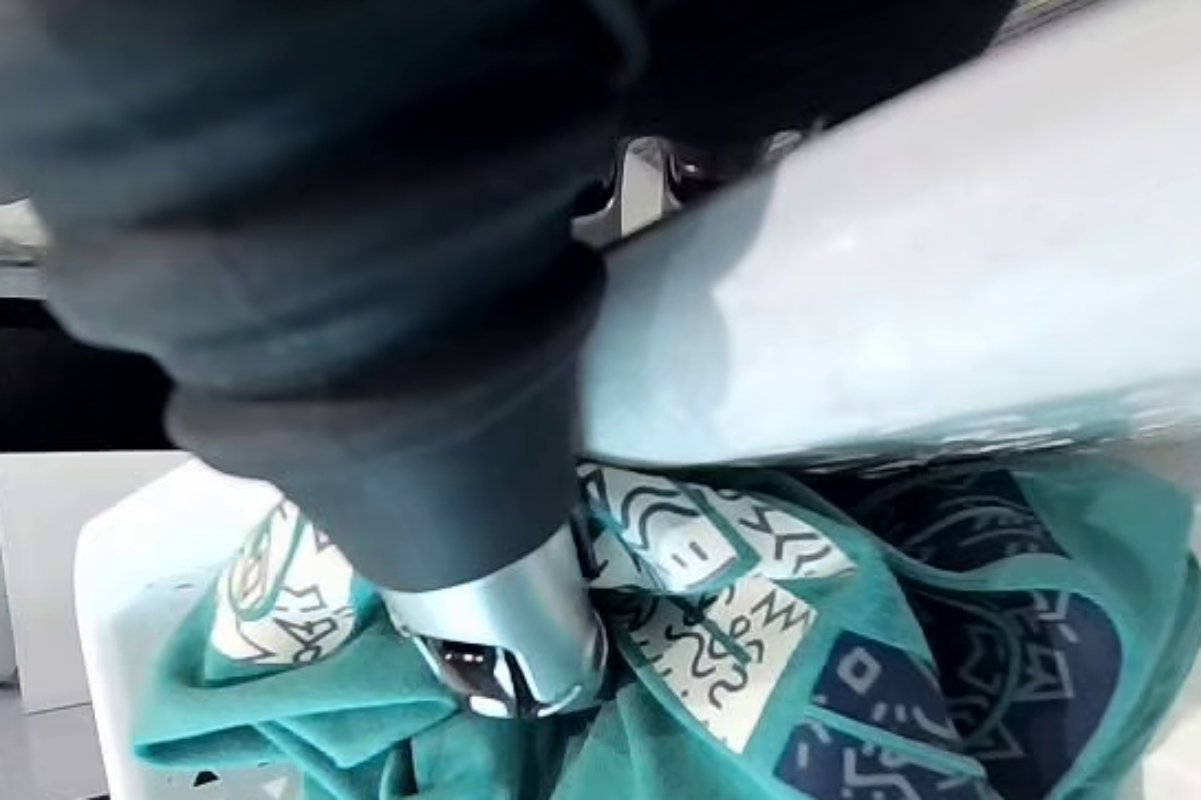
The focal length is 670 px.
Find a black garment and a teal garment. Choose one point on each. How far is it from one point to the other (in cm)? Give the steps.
Black garment: pixel (305, 161), depth ≈ 4.4 cm
Teal garment: pixel (838, 790), depth ≈ 8.0 cm
Offset across the image ≈ 7.5 cm
Depth offset = 8.0 - 4.4 = 3.6 cm
Straight-line distance = sqrt(offset across the image^2 + depth offset^2) = sqrt(7.5^2 + 3.6^2) = 8.3 cm
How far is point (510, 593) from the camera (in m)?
0.076
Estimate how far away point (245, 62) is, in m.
0.039
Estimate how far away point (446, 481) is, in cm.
6.4
